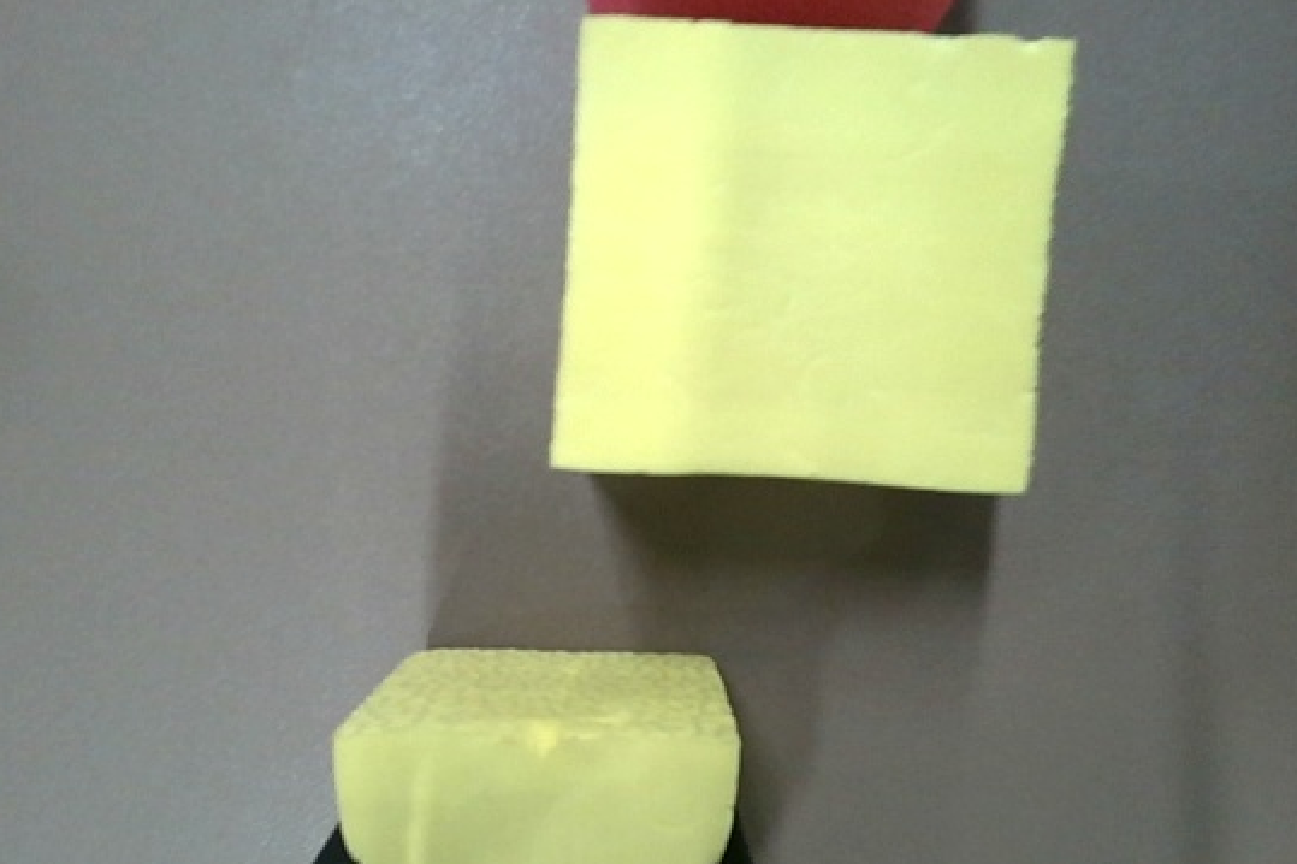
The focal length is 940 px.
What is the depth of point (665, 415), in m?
0.126
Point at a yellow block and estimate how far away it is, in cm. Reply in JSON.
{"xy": [812, 227], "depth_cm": 12.2}
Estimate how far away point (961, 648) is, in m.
0.179
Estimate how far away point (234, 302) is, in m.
0.183
